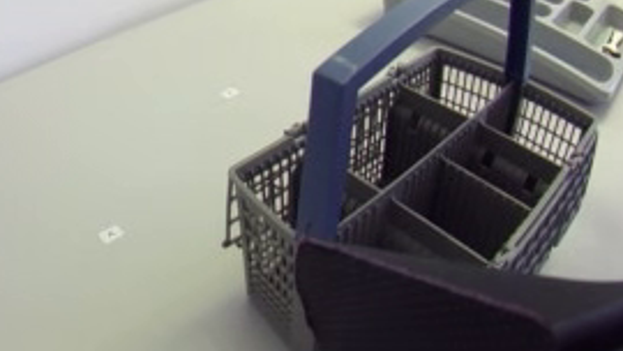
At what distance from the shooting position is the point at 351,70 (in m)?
0.204

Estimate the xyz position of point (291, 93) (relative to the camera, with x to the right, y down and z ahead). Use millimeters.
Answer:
(-21, -91, 582)

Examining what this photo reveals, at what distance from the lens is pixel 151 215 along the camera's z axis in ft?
1.419

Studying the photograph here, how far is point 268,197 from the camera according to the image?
12.66 inches

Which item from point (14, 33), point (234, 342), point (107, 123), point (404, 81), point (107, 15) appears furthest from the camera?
point (107, 15)

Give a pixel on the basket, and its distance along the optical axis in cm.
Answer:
[428, 178], 31.7 cm

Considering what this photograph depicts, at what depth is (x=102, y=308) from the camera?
356 mm

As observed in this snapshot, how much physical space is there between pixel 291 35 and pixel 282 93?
0.480ft

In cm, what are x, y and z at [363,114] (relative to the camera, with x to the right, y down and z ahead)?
(3.6, -4.0, 35.5)

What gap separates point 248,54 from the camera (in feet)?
2.151

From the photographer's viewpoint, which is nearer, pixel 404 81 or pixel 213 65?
pixel 404 81

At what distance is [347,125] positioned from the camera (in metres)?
0.214

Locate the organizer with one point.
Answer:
[499,1]

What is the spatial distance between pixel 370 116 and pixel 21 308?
0.295 meters

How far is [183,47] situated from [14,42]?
24.1 cm

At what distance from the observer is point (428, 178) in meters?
0.317

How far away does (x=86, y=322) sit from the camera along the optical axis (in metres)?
0.346

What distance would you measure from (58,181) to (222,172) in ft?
0.529

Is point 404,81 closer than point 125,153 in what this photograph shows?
Yes
